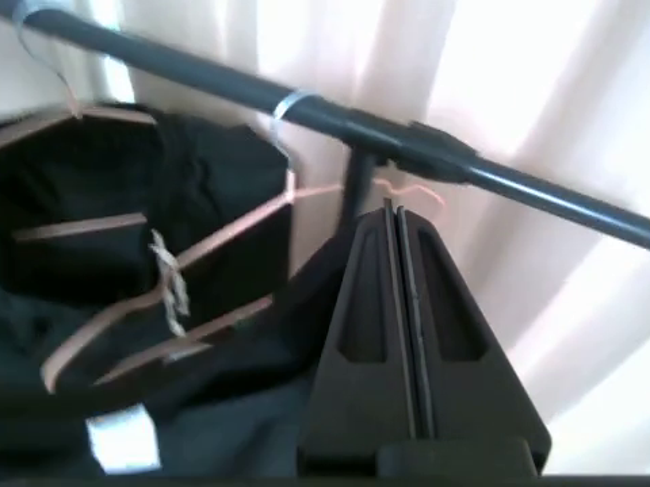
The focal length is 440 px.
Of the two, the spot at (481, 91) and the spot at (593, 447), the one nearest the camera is the spot at (481, 91).
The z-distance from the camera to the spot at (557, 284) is 54.2 cm.
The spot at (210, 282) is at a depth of 57.5 cm.
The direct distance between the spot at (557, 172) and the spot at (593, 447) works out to 57.4 cm.
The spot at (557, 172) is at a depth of 49.0 cm.
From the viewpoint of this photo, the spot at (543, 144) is 49.2 cm away.
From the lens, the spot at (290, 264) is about 68.4 cm away.
